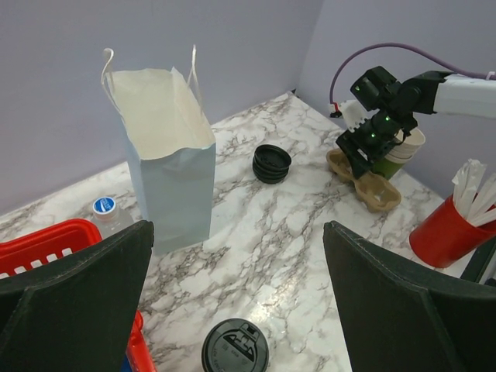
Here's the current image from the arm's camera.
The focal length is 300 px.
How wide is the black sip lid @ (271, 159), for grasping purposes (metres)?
around 0.088 m

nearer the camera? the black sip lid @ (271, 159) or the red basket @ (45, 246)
the red basket

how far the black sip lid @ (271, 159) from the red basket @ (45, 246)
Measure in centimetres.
around 52.9 cm

